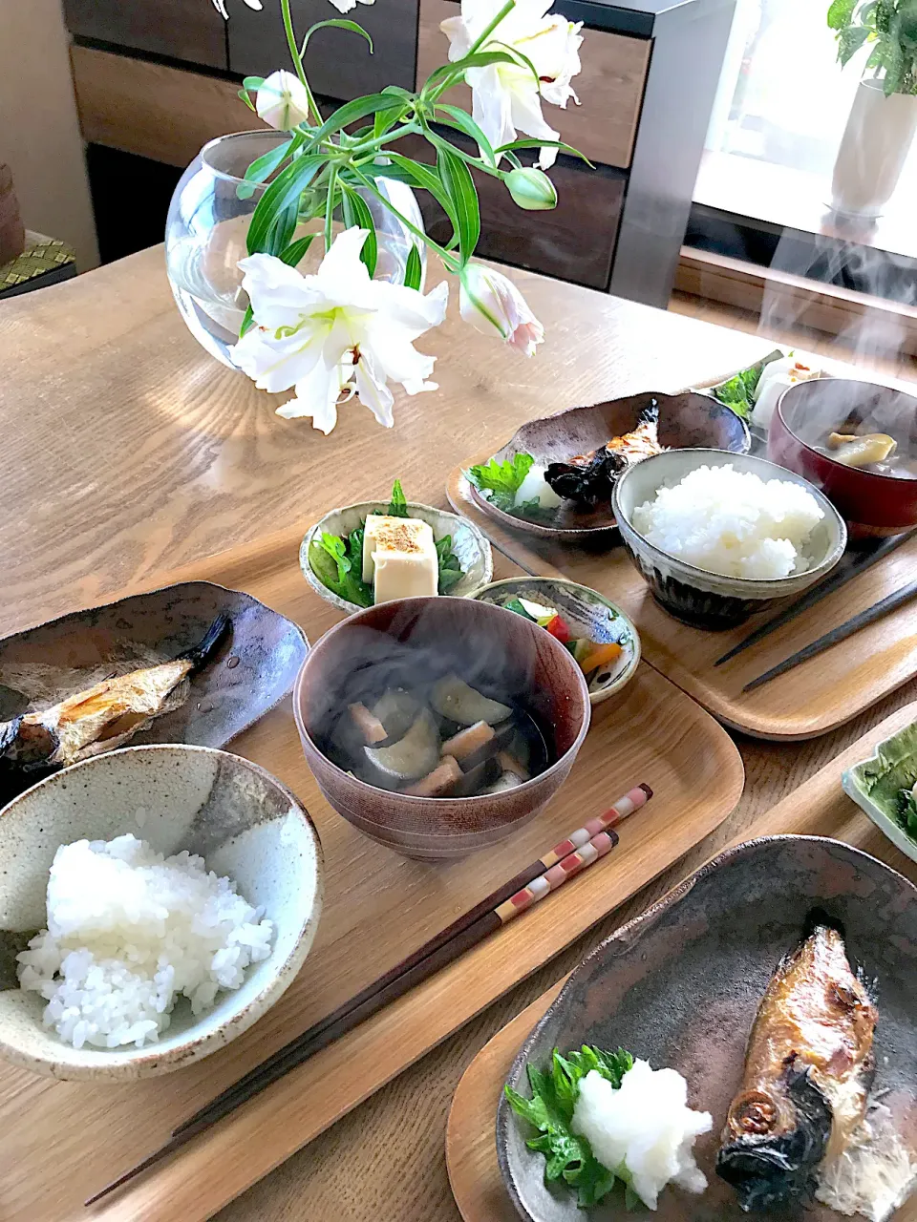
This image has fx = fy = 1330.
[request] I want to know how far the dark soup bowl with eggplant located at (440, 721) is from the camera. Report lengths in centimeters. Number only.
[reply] 55.7
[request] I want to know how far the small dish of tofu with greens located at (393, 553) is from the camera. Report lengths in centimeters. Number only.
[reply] 60.3
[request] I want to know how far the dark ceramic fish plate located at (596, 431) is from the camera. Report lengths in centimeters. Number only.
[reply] 77.8
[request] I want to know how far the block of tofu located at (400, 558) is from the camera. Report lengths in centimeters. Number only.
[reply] 59.9
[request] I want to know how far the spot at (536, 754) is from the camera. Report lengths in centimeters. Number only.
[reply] 54.5
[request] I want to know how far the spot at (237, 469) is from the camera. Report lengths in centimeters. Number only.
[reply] 73.3
